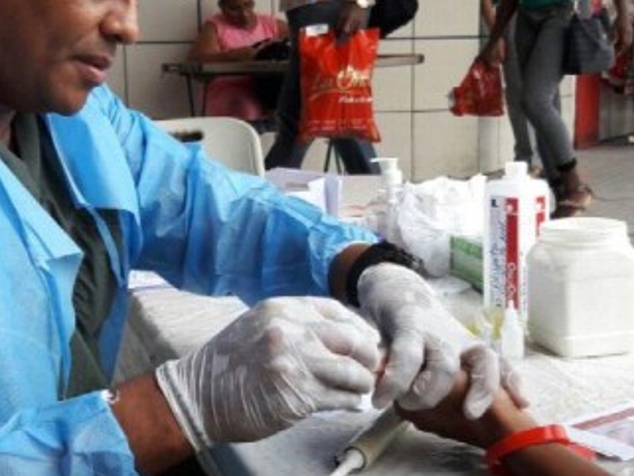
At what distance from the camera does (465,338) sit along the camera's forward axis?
44.9 inches

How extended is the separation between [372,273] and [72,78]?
473 millimetres

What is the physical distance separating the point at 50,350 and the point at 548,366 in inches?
23.4

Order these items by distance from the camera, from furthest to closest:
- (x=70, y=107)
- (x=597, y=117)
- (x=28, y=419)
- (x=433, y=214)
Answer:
1. (x=597, y=117)
2. (x=433, y=214)
3. (x=70, y=107)
4. (x=28, y=419)

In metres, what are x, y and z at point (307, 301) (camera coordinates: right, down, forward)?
(-0.01, 0.06, 0.98)

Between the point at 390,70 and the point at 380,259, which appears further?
the point at 390,70

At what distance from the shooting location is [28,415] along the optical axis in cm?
88

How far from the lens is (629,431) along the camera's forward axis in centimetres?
103

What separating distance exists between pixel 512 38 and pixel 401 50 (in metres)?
1.18

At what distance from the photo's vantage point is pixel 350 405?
3.08 feet

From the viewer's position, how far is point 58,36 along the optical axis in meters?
1.11

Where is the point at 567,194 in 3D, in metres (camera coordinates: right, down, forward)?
(1.05, -0.18, 4.25)

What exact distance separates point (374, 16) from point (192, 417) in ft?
11.1

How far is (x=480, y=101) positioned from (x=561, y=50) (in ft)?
3.59

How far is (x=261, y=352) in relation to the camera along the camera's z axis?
0.90m

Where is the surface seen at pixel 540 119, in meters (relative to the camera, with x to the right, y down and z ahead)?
(0.91, -0.49, 4.14)

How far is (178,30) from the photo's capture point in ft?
17.6

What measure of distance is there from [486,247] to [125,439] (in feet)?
2.33

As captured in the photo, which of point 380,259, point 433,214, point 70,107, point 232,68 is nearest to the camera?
point 70,107

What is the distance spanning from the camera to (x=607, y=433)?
103 centimetres

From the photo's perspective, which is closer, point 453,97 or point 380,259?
point 380,259

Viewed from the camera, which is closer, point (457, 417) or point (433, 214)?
point (457, 417)

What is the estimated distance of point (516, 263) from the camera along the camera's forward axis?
1.38 m
